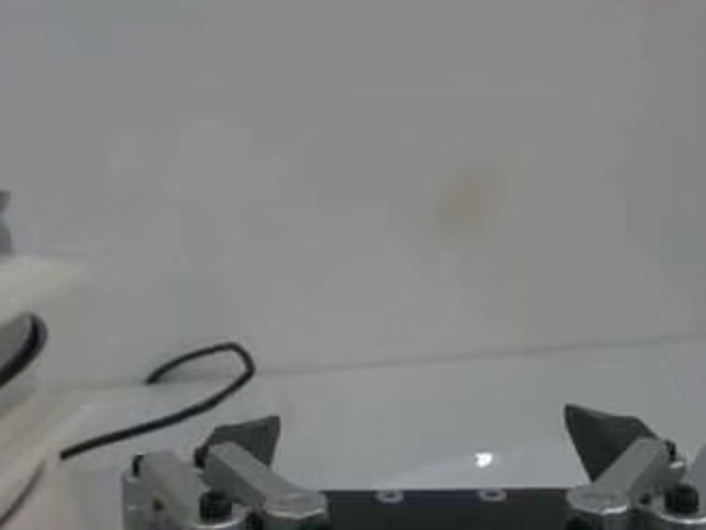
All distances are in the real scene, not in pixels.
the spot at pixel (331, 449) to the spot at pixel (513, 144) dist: 28.1 centimetres
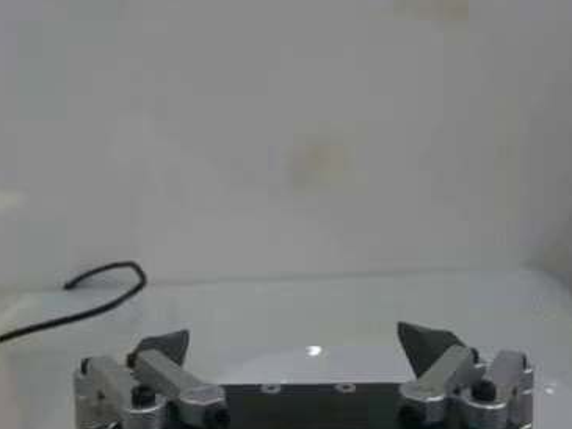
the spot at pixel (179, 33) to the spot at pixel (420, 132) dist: 28.7 centimetres
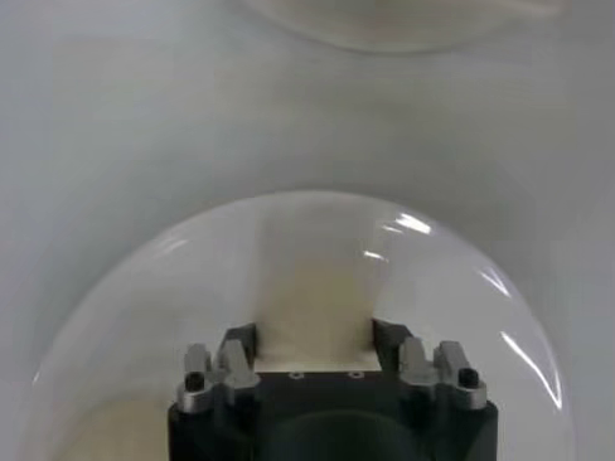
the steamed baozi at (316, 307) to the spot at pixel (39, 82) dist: 20.5 centimetres
